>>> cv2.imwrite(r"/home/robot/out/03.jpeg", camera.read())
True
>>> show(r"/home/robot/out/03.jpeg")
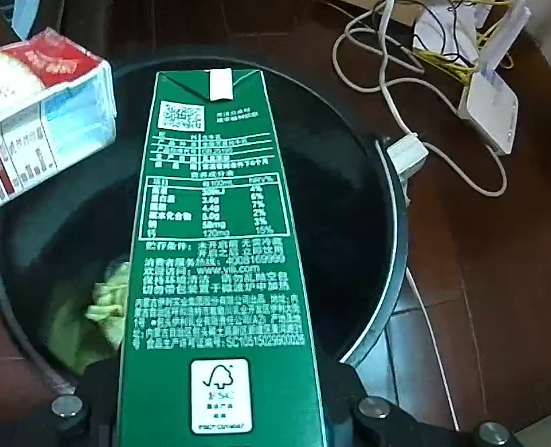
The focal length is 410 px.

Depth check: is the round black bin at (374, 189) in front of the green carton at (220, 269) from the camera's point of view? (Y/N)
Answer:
N
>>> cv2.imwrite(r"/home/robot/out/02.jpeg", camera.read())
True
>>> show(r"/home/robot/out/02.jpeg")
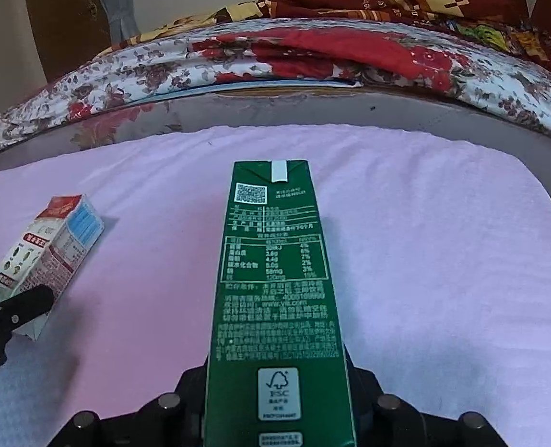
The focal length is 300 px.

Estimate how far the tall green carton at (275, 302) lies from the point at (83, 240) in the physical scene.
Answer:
176 millimeters
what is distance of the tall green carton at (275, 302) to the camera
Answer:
84 millimeters
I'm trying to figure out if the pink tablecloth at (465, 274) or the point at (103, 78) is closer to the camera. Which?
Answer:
the pink tablecloth at (465, 274)
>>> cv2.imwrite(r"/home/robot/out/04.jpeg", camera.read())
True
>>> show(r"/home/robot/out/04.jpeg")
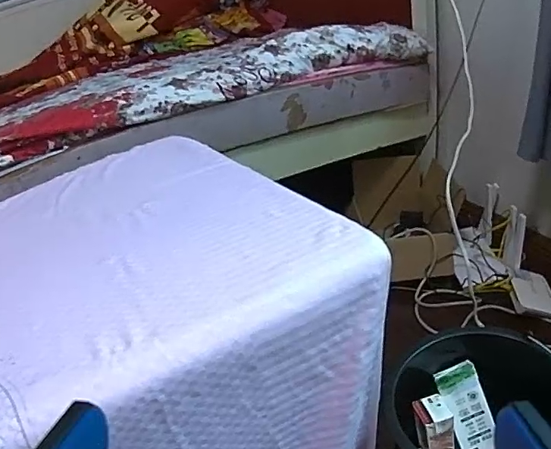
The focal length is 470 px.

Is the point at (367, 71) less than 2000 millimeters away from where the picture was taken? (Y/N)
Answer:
Y
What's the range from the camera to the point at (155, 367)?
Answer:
304 millimeters
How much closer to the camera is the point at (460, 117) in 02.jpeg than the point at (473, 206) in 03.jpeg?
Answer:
264 millimeters
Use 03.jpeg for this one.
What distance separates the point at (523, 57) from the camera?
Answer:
650 millimeters
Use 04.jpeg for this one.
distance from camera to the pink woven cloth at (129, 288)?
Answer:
387 millimeters
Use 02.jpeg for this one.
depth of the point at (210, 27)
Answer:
734 millimeters
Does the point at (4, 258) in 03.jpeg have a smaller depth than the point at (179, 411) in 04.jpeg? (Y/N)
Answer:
Y
